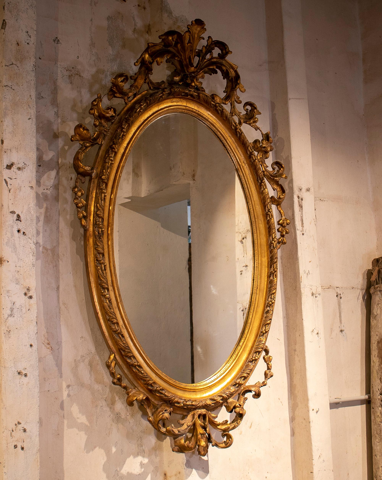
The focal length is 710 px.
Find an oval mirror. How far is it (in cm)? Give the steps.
Location: (182, 237)
Edges: (168, 32), (199, 452)
Size in pixels = √((199 - 168)² + (452 - 32)²) = 421 px
Physical size ≈ 143.5 cm
Depth = focal length × physical size / size in pixels = 710 × 143.5 / 421 = 242.0 cm
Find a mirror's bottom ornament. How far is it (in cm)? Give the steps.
Location: (195, 419)
Edges: (126, 402), (244, 414)
Size in pixels = √((244 - 126)² + (414 - 402)²) = 119 px
Physical size ≈ 38.7 cm
Depth = focal length × physical size / size in pixels = 710 × 38.7 / 119 = 230.9 cm
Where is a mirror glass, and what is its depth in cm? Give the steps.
Location: (183, 247)
Edges: (175, 113), (193, 382)
Size in pixels = √((193 - 175)² + (382 - 113)²) = 270 px
Physical size ≈ 92.0 cm
Depth = focal length × physical size / size in pixels = 710 × 92.0 / 270 = 241.9 cm
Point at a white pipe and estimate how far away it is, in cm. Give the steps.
Location: (349, 399)
Edges: (328, 402), (370, 397)
Size in pixels = √((370 - 328)² + (402 - 397)²) = 42 px
Physical size ≈ 17.7 cm
Depth = focal length × physical size / size in pixels = 710 × 17.7 / 42 = 299.2 cm
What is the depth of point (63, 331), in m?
2.195
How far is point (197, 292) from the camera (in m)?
2.425
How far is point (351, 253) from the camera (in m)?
3.176
